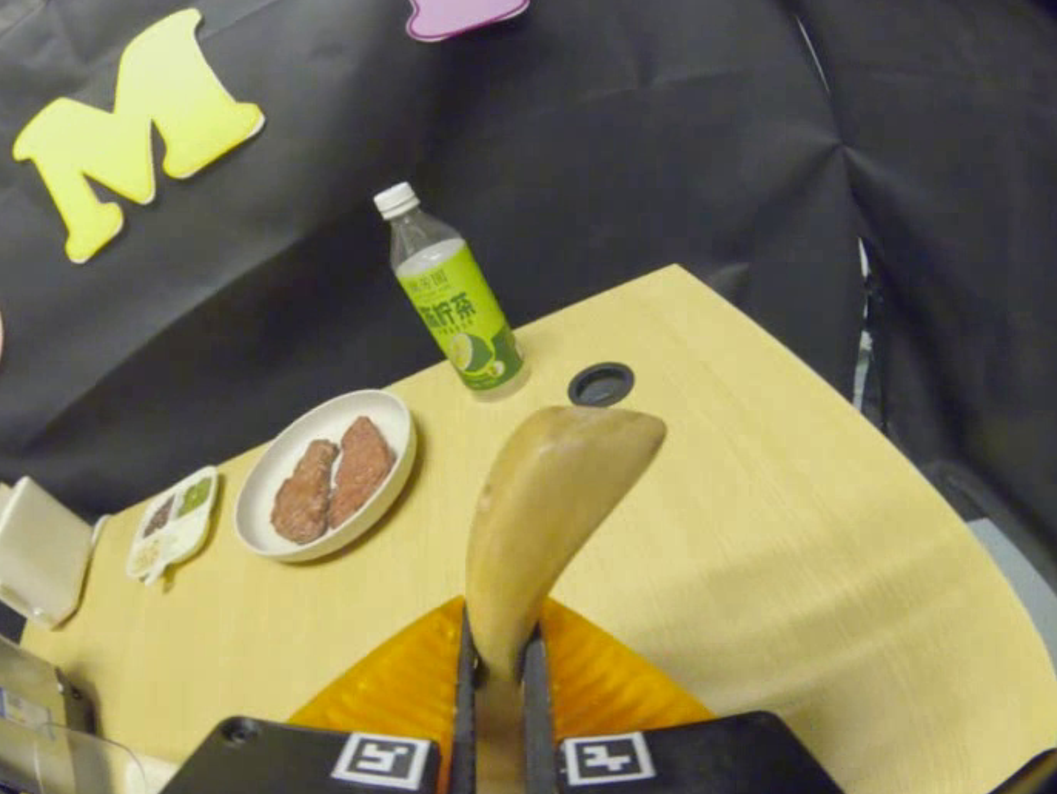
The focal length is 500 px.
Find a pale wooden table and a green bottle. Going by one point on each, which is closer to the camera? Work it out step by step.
Pale wooden table: pixel (798, 568), depth ≈ 20.7 cm
Green bottle: pixel (450, 295), depth ≈ 37.3 cm
Compare the depths: 20.7 < 37.3
Answer: pale wooden table
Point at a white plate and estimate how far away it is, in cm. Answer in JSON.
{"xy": [325, 475], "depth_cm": 43.8}
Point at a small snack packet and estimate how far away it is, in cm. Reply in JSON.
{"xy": [171, 523], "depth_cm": 49.2}
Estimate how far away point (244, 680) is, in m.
0.291
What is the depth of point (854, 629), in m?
0.165
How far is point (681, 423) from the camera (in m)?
0.321
